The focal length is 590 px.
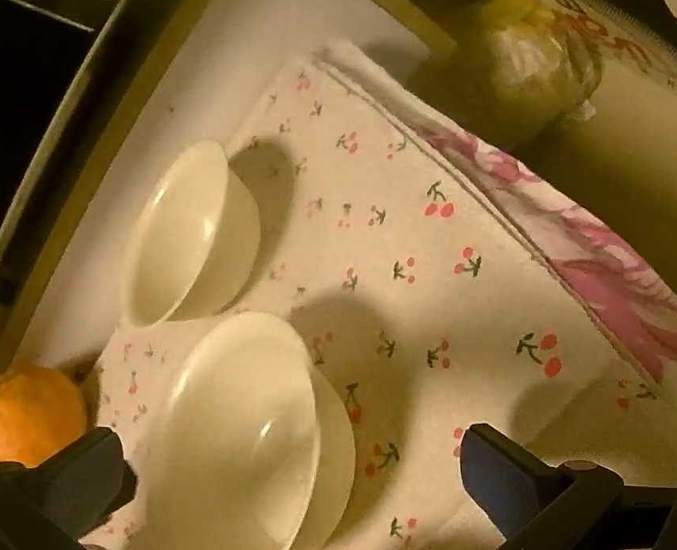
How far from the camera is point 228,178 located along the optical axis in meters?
0.284

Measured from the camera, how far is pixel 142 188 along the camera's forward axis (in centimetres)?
40.8

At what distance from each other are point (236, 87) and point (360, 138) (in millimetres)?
154

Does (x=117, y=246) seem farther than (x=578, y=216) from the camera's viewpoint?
Yes

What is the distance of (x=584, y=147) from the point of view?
53.9 centimetres

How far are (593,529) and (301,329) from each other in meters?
0.201

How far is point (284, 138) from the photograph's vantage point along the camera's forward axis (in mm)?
337

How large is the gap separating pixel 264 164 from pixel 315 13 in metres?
0.122

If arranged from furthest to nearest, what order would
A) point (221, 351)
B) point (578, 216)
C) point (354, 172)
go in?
point (354, 172) → point (221, 351) → point (578, 216)

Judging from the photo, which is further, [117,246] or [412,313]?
[117,246]

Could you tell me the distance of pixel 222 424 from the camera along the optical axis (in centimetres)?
24.9

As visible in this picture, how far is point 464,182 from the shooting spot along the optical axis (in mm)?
220

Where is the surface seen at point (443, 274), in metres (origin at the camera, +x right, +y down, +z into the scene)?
(0.037, 0.000, 0.209)

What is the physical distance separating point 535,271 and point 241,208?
0.529ft

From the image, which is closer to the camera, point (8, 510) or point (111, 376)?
point (8, 510)

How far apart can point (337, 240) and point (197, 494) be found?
0.128 m

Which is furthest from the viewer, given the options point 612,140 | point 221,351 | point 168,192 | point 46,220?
point 612,140

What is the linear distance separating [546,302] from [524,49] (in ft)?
1.351

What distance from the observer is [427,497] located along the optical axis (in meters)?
0.182

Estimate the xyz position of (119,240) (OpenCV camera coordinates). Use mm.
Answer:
(-163, -26, 422)

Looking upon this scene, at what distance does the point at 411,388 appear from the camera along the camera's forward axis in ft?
0.673

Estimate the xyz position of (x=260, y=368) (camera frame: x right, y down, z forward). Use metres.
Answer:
(-0.031, 0.037, 0.235)

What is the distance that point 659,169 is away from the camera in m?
0.470
